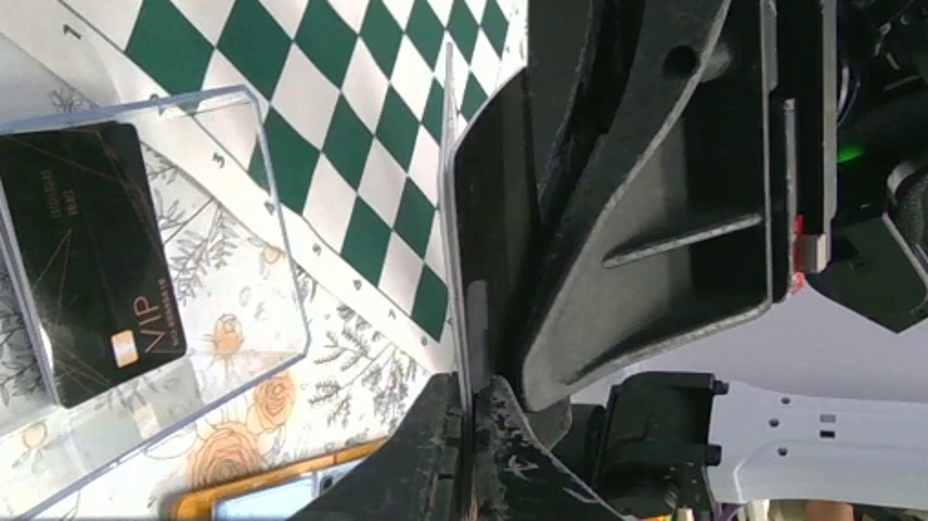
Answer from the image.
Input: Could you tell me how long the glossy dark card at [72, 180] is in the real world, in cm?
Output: Roughly 8.4 centimetres.
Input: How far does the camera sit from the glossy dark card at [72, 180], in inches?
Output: Somewhere near 9.8 inches.
